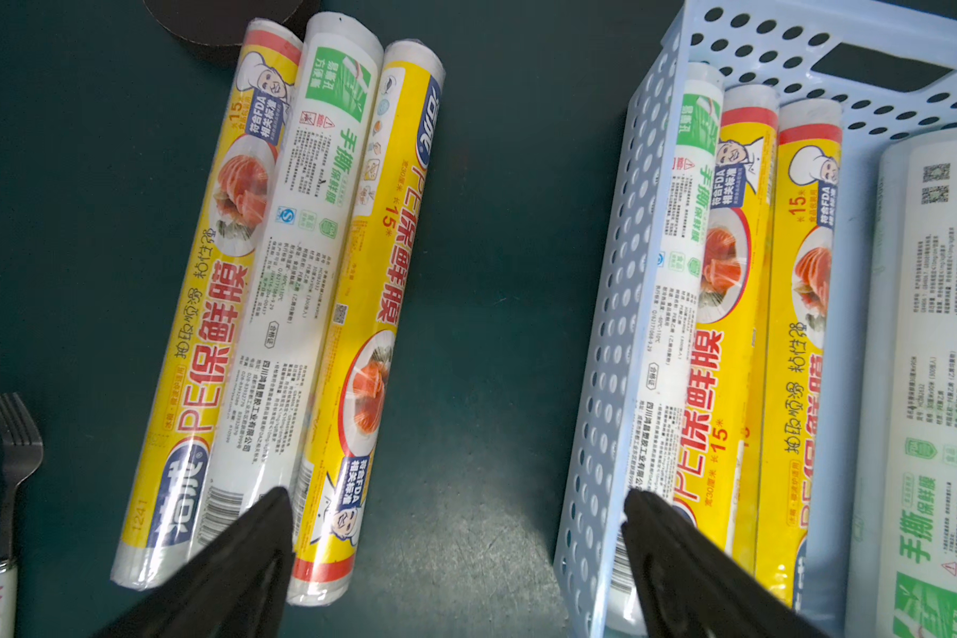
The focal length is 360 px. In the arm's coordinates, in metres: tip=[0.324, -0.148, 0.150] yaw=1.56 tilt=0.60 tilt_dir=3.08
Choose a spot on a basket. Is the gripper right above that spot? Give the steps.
Basket: at (761, 41)
Where the gripper would land: (457, 422)
Error right in the picture ≈ 0.161 m
Error up in the picture ≈ 0.195 m
Picture right, in the arm's axes = (cos(yaw), sin(yaw)) = (cos(1.56), sin(1.56)) = (0.011, 1.000)
Picture up, in the arm's axes = (-sin(yaw), cos(yaw)) = (-1.000, 0.011)
Move = error right · picture right + error up · picture up = 0.161 · (0.011, 1.000) + 0.195 · (-1.000, 0.011) = (-0.193, 0.163) m
New position = tip + move = (0.324, -0.148) + (-0.193, 0.163) = (0.131, 0.015) m
Length of the move = √((-0.193)² + 0.163²) = 0.253 m
Lined up (within 0.02 m)? 0.253 ≥ 0.02, so no
